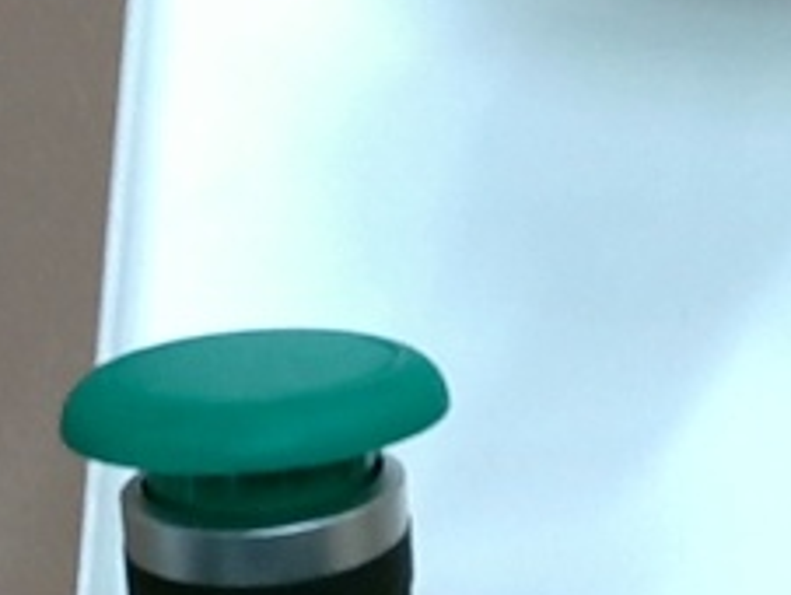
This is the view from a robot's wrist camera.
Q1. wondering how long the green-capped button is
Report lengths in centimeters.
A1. 4.0 cm

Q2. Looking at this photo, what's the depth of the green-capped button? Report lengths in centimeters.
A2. 13.8 cm

